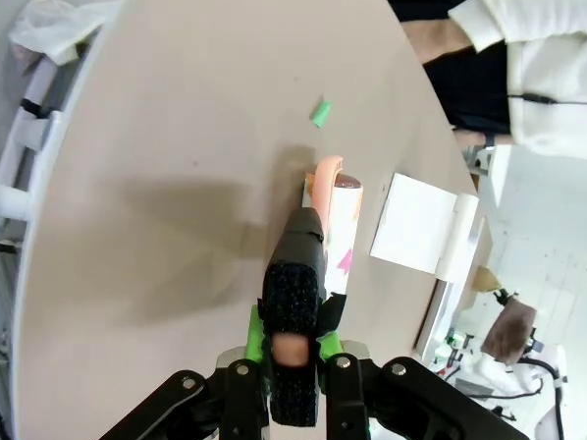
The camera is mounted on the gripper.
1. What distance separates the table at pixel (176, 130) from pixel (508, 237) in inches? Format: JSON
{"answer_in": 157.6}
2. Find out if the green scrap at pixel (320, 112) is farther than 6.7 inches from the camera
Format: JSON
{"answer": true}
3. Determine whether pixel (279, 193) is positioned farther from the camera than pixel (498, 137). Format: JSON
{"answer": false}
